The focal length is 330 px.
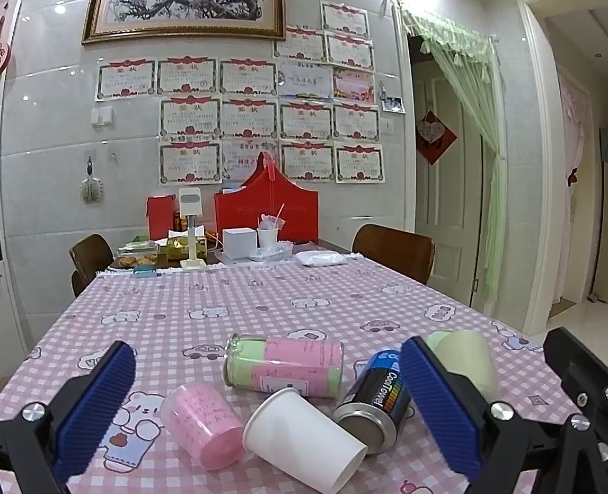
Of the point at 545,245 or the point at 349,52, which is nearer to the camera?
the point at 349,52

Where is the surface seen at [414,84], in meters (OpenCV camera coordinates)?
(0.936, -1.310, 2.330)

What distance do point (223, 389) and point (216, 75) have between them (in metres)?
1.358

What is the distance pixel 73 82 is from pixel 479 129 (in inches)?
91.80

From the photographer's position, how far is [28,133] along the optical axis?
1.027 m

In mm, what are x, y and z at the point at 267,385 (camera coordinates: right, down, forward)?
(-38, 156, 344)

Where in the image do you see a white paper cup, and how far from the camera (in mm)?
(303, 439), 226 mm

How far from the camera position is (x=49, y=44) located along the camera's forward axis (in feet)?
3.153

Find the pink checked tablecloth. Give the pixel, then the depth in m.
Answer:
(263,303), 0.666 m

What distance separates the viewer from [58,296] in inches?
47.54

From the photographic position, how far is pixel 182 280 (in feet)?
2.609

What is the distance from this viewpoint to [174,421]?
9.65 inches

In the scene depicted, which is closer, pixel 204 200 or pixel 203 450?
pixel 203 450

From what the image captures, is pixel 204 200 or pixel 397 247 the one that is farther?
pixel 204 200

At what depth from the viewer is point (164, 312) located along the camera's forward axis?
588 millimetres

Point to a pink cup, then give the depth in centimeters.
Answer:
(202, 425), 23.5 centimeters

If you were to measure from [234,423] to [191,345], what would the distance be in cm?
26.1

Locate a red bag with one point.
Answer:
(266, 207)

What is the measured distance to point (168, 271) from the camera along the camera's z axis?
2.857 ft

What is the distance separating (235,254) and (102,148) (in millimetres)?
797

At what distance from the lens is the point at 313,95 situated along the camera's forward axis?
1461mm
